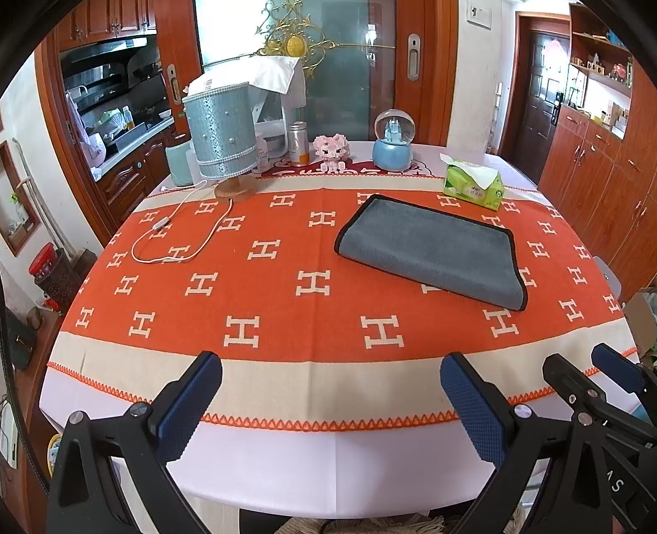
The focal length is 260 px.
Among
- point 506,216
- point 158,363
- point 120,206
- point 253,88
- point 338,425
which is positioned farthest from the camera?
point 120,206

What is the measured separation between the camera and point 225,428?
8.74 inches

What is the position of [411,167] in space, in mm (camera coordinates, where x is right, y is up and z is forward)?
(211, 256, 616)

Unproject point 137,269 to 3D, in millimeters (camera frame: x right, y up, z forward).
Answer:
(-358, 0, 396)

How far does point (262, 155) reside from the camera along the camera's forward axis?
0.591 m

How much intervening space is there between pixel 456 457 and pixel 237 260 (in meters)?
0.400

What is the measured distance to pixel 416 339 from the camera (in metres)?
0.291

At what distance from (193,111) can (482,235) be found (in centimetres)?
56.7

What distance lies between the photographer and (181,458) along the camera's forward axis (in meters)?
0.193

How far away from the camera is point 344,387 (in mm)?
256

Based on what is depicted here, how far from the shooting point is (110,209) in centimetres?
106.8

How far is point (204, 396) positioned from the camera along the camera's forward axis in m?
0.087

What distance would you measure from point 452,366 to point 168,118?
7.587 feet

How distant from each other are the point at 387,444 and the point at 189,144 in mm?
706

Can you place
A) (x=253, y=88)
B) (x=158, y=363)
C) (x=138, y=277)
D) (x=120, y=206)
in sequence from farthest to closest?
(x=120, y=206), (x=253, y=88), (x=138, y=277), (x=158, y=363)

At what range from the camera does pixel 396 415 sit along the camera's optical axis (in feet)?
0.755

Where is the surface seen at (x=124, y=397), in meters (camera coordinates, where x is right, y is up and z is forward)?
(-0.270, -0.167, 0.232)

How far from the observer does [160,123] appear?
147.4 cm

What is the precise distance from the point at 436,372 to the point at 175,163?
0.712 metres

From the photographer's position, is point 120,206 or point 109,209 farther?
point 120,206

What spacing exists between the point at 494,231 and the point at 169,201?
0.732 m

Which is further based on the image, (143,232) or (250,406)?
(143,232)
